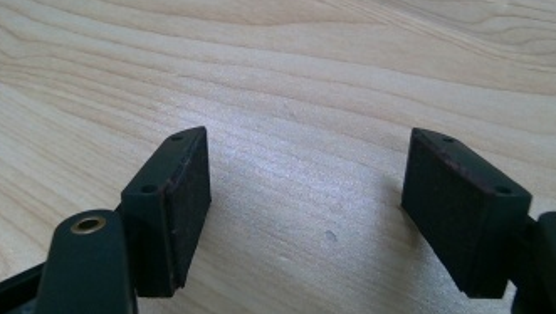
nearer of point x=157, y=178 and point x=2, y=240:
point x=157, y=178
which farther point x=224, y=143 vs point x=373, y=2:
point x=373, y=2
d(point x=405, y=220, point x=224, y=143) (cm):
5.9
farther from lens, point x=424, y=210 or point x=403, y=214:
point x=403, y=214
